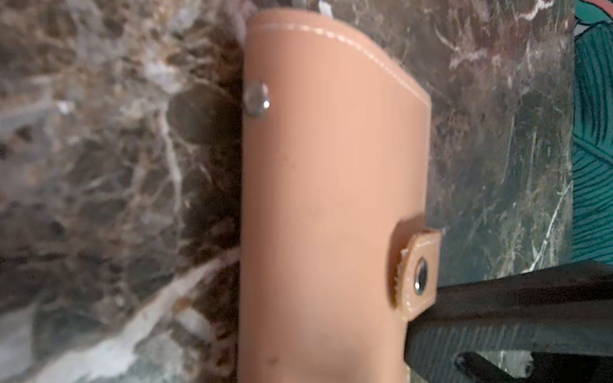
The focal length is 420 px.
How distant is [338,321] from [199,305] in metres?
0.03

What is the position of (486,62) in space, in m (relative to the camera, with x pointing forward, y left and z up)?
(0.216, -0.092, 0.060)

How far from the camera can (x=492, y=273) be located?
235mm

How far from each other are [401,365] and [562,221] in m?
0.33

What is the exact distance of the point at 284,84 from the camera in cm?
8.8

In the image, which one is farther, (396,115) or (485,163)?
(485,163)

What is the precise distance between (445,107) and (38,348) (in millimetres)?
162

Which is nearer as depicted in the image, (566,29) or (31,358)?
(31,358)

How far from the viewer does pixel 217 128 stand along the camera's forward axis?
0.09 meters

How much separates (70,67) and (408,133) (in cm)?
7.7

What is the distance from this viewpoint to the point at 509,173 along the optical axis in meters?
0.25

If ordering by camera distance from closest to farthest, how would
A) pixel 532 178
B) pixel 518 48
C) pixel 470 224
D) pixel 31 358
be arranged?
1. pixel 31 358
2. pixel 470 224
3. pixel 518 48
4. pixel 532 178

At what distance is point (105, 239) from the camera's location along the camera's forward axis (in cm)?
7.6

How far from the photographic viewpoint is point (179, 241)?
0.09 m

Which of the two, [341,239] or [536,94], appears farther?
[536,94]

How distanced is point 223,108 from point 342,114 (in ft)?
0.09

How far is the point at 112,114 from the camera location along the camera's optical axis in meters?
0.08

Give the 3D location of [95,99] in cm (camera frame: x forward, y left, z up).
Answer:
(7.5, 3.6, 1.4)

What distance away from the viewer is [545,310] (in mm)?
123

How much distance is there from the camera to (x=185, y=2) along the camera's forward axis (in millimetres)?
88

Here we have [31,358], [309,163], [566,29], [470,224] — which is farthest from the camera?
[566,29]

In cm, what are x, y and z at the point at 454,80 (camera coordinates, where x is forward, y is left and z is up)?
(18.7, -6.5, 4.5)

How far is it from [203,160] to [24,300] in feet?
0.13
